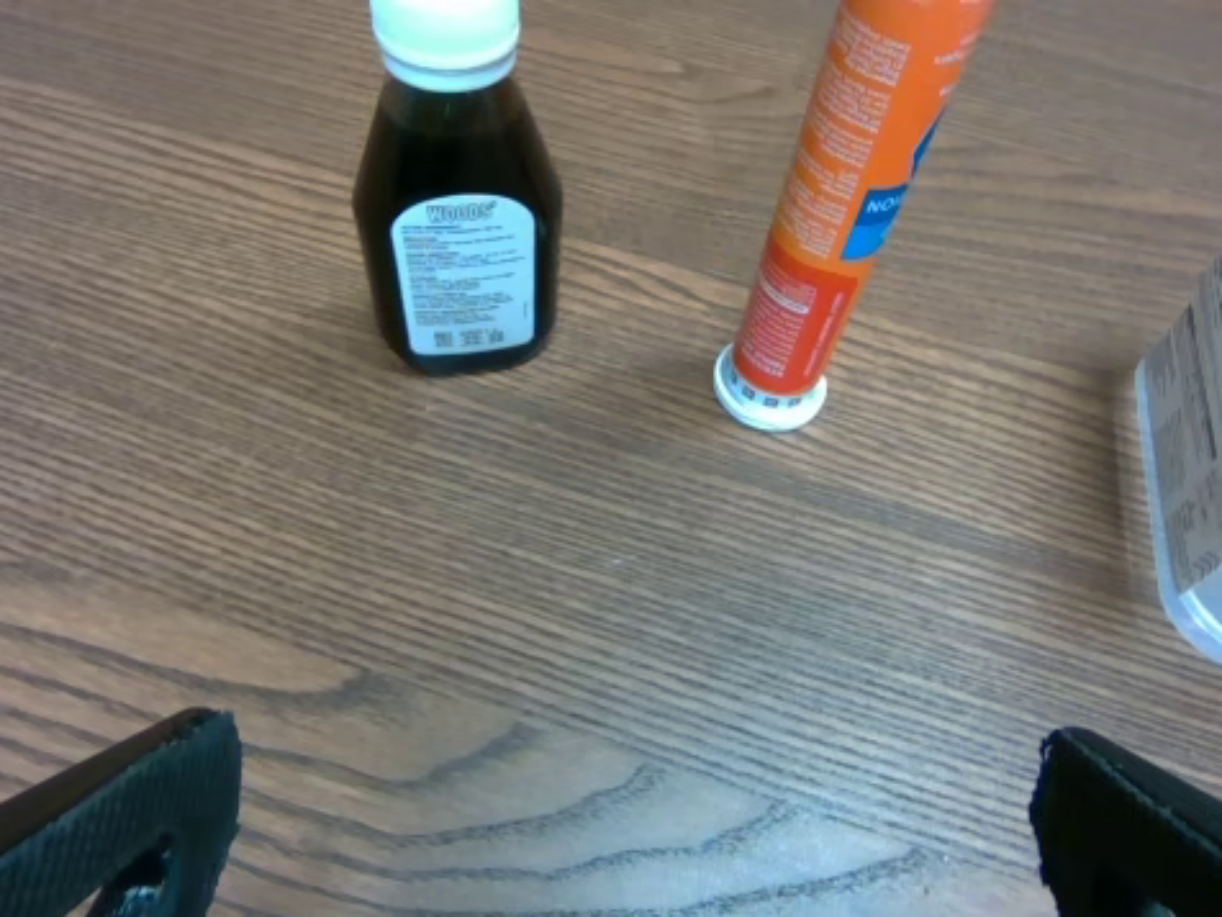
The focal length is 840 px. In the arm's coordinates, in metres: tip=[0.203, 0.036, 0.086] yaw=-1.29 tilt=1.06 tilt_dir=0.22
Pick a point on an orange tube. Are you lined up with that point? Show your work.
Orange tube: at (843, 191)
Where the gripper would land if lowered straight down: (574, 884)
Gap right in the picture ≈ 0.046 m
Gap up in the picture ≈ 0.126 m
Picture right, in the arm's axes = (cos(yaw), sin(yaw)) = (cos(-1.29), sin(-1.29)) = (0.277, -0.961)
Picture up, in the arm's axes = (-sin(yaw), cos(yaw)) = (0.961, 0.277)
Move = gap right · picture right + gap up · picture up = 0.046 · (0.277, -0.961) + 0.126 · (0.961, 0.277) = (0.134, -0.009) m
Goal = tip + move = (0.203, 0.036) + (0.134, -0.009) = (0.337, 0.027) m
Length of the move = √(0.134² + (-0.009)²) = 0.134 m
Lined up (within 0.02 m)? 0.134 ≥ 0.02, so no
